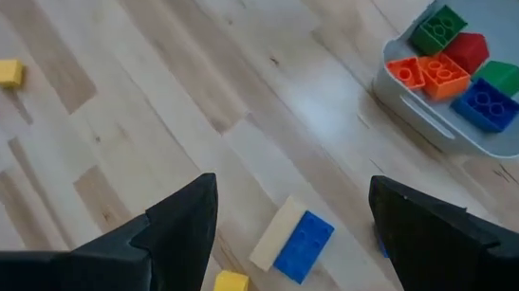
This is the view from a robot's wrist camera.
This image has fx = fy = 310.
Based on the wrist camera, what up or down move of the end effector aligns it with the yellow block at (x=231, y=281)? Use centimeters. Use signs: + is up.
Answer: -18.5
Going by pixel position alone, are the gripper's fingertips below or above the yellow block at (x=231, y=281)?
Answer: above
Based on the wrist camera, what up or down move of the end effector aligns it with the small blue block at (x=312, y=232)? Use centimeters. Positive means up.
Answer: -14.2
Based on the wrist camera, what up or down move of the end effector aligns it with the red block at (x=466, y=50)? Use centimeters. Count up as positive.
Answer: 2.7
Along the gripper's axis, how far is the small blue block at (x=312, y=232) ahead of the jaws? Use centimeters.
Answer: 15.5
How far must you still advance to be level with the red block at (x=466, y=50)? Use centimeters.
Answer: 22.5
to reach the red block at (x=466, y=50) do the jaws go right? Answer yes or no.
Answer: yes
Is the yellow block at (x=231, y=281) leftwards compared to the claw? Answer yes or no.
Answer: yes
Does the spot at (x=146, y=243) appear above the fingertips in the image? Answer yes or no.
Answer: no
